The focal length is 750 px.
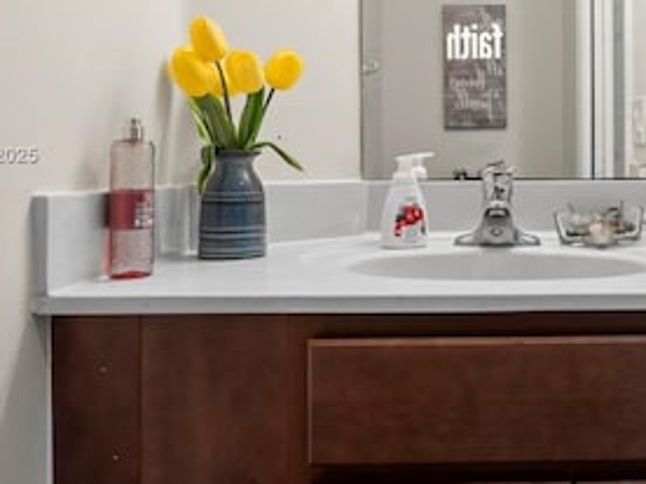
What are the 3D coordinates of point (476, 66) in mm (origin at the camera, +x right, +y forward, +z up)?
(295, 1396, 338)

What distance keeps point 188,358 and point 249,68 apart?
457 millimetres

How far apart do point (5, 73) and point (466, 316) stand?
531mm

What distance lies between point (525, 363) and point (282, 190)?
63 cm

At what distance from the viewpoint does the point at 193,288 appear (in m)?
0.89

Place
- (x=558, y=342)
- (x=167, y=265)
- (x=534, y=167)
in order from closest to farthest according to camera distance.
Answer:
1. (x=558, y=342)
2. (x=167, y=265)
3. (x=534, y=167)

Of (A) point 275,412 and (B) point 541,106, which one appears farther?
(B) point 541,106

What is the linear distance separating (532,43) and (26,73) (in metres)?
0.90

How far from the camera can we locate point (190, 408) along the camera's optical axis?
0.88 meters

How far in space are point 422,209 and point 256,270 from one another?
1.15ft

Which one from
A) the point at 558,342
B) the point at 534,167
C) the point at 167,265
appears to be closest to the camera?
the point at 558,342

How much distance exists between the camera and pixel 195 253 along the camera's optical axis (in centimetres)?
121

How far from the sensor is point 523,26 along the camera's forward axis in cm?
138

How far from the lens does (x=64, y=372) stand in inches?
35.8

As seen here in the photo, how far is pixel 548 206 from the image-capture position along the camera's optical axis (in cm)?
135

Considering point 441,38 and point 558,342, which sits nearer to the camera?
point 558,342

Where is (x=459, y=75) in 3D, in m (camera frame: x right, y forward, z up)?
(0.26, 1.40, 0.32)

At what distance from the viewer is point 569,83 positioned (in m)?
1.37

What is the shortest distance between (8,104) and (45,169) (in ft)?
0.31

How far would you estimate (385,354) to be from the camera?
2.69ft

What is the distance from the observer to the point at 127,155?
1006mm

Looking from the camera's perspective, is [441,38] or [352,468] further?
[441,38]

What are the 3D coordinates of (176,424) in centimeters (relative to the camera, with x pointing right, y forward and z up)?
(-15, 88, -19)
